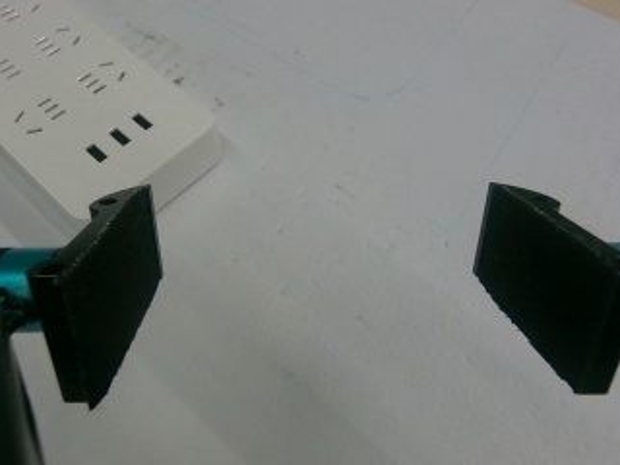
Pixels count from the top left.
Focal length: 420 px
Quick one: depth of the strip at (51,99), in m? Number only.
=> 0.210
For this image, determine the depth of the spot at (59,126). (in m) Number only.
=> 0.202
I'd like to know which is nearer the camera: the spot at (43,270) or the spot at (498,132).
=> spot at (43,270)
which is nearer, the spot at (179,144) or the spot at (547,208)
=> spot at (547,208)
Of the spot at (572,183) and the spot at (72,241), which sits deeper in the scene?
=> spot at (572,183)
